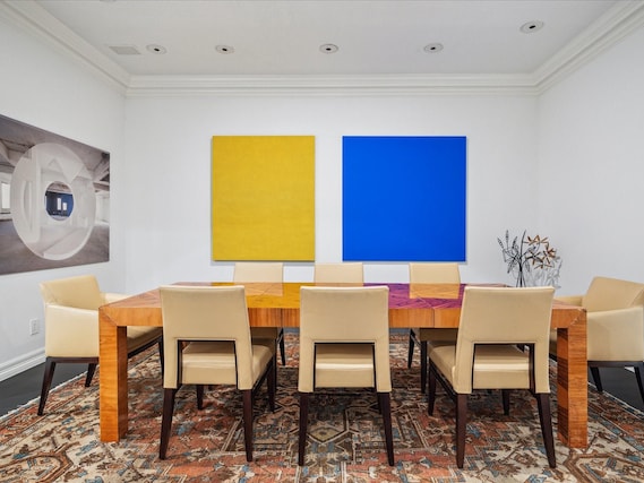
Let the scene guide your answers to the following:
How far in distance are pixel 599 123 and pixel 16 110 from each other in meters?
5.17

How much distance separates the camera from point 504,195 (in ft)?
14.6

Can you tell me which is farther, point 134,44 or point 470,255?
point 470,255

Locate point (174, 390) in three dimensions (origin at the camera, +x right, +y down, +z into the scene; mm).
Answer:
(-772, 785, 1941)

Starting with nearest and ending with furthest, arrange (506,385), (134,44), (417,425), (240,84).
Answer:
1. (506,385)
2. (417,425)
3. (134,44)
4. (240,84)

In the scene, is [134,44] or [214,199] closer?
[134,44]

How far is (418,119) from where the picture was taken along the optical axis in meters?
4.44

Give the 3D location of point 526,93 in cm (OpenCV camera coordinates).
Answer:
(246, -178, 439)

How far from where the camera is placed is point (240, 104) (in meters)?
4.50

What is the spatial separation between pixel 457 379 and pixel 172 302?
1.50m

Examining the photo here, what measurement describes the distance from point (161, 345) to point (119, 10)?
9.18 feet

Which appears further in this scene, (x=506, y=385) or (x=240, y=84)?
(x=240, y=84)

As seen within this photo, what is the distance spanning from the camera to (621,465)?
6.01 feet

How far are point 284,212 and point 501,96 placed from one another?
2.97 meters

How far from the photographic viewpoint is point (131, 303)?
2157 mm

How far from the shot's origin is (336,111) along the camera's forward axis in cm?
446

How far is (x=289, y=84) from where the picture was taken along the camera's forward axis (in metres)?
4.36

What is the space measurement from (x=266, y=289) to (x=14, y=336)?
2201mm

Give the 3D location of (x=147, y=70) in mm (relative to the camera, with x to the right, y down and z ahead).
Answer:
(-2017, -1980, 4285)

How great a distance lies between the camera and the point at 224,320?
1.88 m

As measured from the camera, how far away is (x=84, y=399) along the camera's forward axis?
2.59m

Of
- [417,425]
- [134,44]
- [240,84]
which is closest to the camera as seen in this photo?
[417,425]

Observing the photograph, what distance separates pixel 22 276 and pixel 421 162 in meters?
4.14
